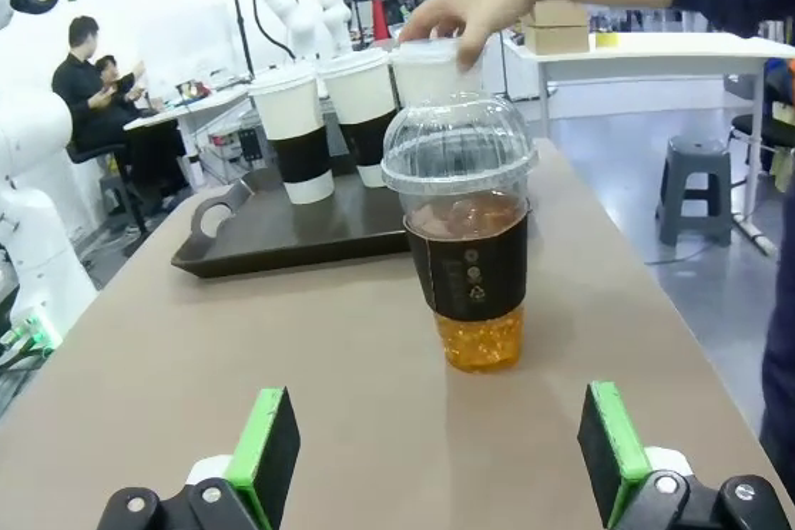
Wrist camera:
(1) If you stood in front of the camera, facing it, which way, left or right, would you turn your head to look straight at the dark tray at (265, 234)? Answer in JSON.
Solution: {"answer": "right"}
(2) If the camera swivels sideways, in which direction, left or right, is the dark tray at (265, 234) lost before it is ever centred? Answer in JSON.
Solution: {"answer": "right"}
